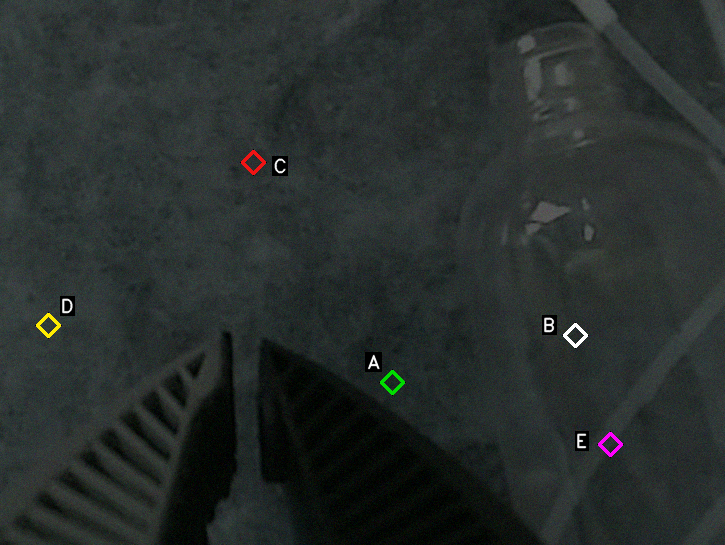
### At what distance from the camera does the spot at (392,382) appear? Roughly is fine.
0.16 meters

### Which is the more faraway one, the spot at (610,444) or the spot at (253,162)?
The spot at (253,162)

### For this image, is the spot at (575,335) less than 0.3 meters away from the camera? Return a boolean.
True

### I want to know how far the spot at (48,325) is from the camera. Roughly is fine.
0.16 meters

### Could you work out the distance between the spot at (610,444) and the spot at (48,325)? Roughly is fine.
0.10 meters

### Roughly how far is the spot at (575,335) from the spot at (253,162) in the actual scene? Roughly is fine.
0.07 meters

